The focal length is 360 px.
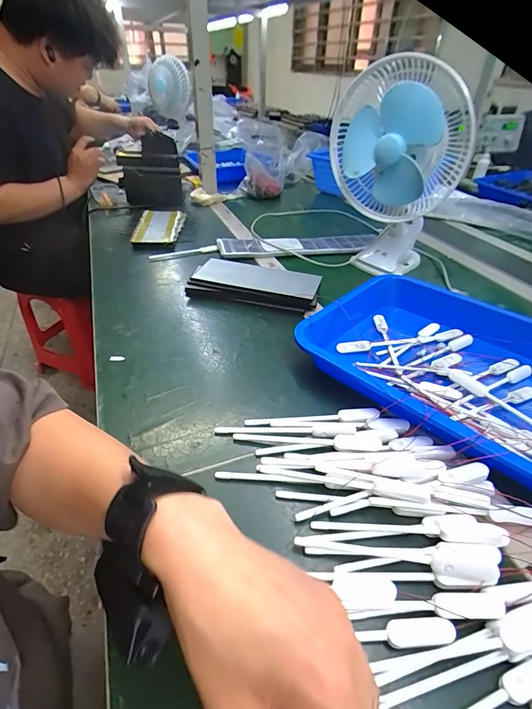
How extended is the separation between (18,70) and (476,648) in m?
1.40

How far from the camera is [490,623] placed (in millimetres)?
246

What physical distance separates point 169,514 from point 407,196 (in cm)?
58.4

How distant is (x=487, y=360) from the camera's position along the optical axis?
475 mm

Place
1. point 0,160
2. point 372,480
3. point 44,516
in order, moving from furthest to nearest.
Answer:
point 0,160 > point 372,480 > point 44,516

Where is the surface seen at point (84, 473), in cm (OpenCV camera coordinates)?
(-12.4, 8.1, 24.8)

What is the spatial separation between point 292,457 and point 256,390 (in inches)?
4.19

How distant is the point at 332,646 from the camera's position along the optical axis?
0.16 m

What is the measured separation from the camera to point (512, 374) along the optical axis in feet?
1.46

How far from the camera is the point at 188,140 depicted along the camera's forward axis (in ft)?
4.69

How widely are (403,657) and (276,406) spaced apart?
0.774 ft

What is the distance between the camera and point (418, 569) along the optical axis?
27.5 centimetres

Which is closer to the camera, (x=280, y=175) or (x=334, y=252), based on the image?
(x=334, y=252)

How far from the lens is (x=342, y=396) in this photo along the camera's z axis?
1.374ft

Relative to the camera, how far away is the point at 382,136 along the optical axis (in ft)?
1.77

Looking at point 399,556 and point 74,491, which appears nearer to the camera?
point 74,491

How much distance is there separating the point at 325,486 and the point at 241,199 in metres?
0.91

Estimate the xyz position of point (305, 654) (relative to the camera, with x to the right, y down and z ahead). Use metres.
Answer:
(0.017, 0.127, 0.154)

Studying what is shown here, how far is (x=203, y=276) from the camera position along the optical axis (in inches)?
23.46

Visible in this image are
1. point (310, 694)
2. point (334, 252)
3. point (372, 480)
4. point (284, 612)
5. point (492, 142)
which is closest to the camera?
point (310, 694)

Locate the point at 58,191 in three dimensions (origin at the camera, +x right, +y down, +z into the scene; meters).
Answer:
(-0.574, -0.450, 1.006)

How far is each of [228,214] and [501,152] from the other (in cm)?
121.9

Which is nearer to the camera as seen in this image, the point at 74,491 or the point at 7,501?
the point at 74,491
